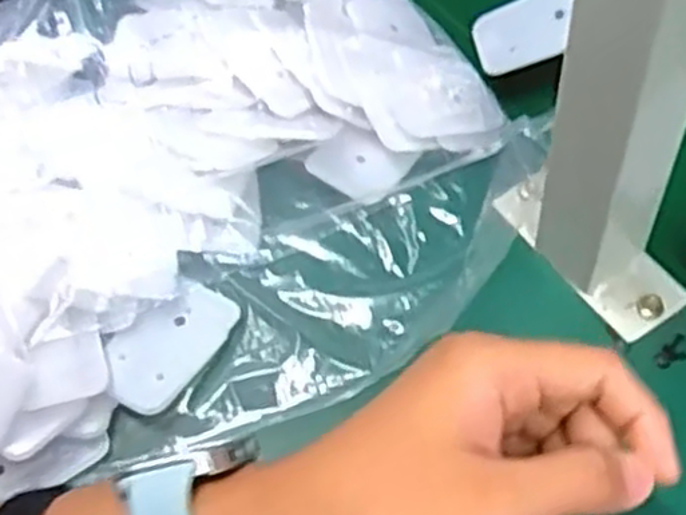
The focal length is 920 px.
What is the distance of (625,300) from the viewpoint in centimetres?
42.1

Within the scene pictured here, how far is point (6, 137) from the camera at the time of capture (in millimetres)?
438

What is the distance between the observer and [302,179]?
466mm

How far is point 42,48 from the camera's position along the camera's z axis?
17.47 inches

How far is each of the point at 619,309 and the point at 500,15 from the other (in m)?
0.182

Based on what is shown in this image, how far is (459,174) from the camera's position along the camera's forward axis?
1.527 feet

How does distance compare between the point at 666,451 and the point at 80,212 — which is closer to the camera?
the point at 666,451

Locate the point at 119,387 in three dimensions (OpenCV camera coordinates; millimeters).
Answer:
(-99, 58, 413)

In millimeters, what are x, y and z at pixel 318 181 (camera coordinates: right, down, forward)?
(-12, -38, 464)

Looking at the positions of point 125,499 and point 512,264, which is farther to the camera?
point 512,264

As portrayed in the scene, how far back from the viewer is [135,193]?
429 mm

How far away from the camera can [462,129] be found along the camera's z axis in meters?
0.463

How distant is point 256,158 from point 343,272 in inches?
2.68

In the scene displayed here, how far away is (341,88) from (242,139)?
56 millimetres

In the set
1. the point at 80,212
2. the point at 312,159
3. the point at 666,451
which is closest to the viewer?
the point at 666,451

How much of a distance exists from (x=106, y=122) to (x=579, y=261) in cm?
23.3

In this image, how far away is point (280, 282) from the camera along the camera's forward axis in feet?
1.455

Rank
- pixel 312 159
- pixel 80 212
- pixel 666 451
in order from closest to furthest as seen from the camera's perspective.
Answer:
pixel 666 451, pixel 80 212, pixel 312 159

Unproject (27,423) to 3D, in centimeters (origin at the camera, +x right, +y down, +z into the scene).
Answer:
(-13.2, 6.9, 39.0)

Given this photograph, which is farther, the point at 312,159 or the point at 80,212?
the point at 312,159

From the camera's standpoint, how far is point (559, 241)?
42.6cm

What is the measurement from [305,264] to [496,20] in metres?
0.177

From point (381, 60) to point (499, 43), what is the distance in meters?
0.074
